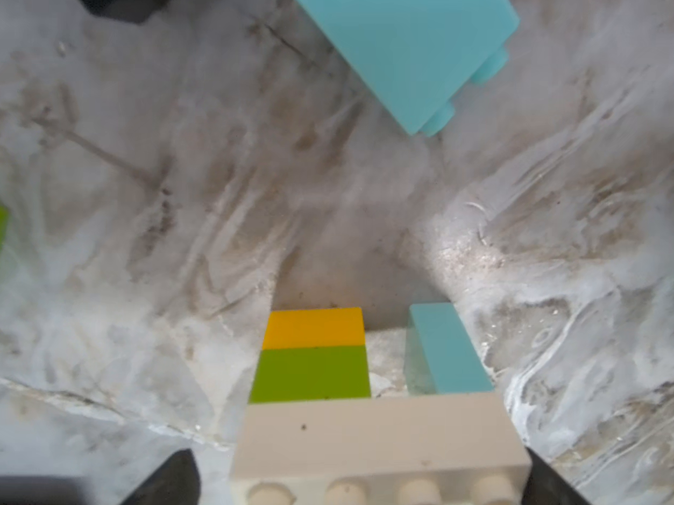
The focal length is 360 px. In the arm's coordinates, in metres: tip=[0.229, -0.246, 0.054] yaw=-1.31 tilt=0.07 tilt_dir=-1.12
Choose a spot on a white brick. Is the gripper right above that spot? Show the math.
White brick: at (379, 440)
Spot straight below the gripper: (353, 466)
Offset right in the picture ~ 0.005 m
Offset up in the picture ~ 0.018 m
Picture right, in the arm's axes = (cos(yaw), sin(yaw)) = (cos(-1.31), sin(-1.31)) = (0.258, -0.966)
Picture up, in the arm's axes = (-sin(yaw), cos(yaw)) = (0.966, 0.258)
Move = offset right * picture right + offset up * picture up = 0.005 * (0.258, -0.966) + 0.018 * (0.966, 0.258) = (0.019, 0.000) m
Goal = tip + move = (0.229, -0.246) + (0.019, 0.000) = (0.248, -0.246) m
Distance to move = sqrt(0.019**2 + 0.000**2) = 0.019 m
Lined up (within 0.02 m)? 0.019 < 0.02, so yes
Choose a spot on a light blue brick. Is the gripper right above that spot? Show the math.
Light blue brick: at (446, 351)
Spot straight below the gripper: (353, 466)
Offset right in the picture ~ 0.029 m
Offset up in the picture ~ 0.017 m
Picture right, in the arm's axes = (cos(yaw), sin(yaw)) = (cos(-1.31), sin(-1.31)) = (0.258, -0.966)
Picture up, in the arm's axes = (-sin(yaw), cos(yaw)) = (0.966, 0.258)
Move = offset right * picture right + offset up * picture up = 0.029 * (0.258, -0.966) + 0.017 * (0.966, 0.258) = (0.024, -0.024) m
Goal = tip + move = (0.229, -0.246) + (0.024, -0.024) = (0.253, -0.270) m
Distance to move = sqrt(0.024**2 + (-0.024)**2) = 0.034 m
Lined up (within 0.02 m)? 0.034 >= 0.02, so no
